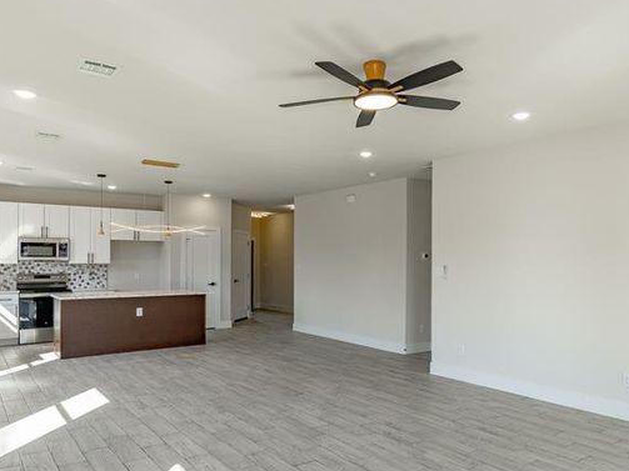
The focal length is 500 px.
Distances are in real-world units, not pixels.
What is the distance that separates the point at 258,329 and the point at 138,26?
780cm

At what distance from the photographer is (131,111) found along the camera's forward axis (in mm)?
4669

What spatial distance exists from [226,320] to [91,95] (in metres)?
6.72

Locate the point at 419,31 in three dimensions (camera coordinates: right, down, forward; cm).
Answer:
(60, -114, 281)

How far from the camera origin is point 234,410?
4770 mm

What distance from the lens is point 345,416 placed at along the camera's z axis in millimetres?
4496

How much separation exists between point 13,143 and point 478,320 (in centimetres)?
558

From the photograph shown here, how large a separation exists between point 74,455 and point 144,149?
350cm

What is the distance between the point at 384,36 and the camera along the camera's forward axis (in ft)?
9.53

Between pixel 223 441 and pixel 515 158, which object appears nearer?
pixel 223 441

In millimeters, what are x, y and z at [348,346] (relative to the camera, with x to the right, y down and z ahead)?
(590, 1843, 8158)

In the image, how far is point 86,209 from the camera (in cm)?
936

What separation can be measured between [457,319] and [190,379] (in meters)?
3.24

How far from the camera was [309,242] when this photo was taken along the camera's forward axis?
973 cm

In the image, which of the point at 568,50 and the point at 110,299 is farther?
the point at 110,299

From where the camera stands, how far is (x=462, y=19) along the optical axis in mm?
2662

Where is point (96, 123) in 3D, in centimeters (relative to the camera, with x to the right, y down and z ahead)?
(-201, -105, 511)

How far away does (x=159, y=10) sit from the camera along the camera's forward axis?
281 cm

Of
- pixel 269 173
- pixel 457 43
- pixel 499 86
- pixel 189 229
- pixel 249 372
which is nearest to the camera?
pixel 457 43

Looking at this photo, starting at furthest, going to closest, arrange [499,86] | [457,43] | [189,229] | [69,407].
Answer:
[189,229] > [69,407] > [499,86] > [457,43]

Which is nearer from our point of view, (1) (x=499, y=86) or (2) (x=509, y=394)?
(1) (x=499, y=86)

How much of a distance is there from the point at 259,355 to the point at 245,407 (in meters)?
2.65

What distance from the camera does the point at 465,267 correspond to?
5784mm
